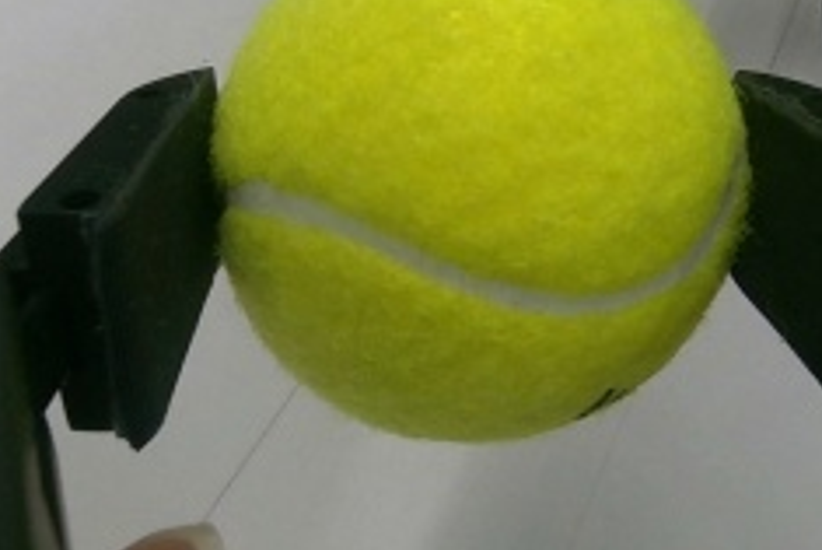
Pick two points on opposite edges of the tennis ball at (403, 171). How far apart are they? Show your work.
Actual size: about 6.1 cm
Edge pixels: (218, 171), (743, 171)
Apparent size = 743 - 218 = 525 px
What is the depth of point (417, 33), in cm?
7.6
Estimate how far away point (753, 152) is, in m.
0.096
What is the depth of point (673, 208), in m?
0.078
